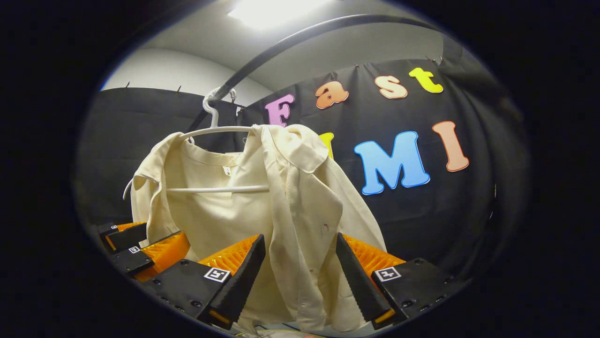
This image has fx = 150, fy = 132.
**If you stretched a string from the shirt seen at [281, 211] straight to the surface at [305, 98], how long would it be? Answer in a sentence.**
It's about 1000 mm.

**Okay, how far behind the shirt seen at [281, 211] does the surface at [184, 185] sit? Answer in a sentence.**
It's 22 mm farther away.

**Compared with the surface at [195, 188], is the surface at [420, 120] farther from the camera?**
yes

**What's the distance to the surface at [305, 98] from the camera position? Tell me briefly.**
Approximately 924 mm.

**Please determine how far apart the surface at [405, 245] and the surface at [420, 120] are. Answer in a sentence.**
The distance is about 687 mm.

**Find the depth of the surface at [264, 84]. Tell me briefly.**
Approximately 2316 mm.

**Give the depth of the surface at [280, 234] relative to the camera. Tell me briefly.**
Roughly 146 mm from the viewpoint.

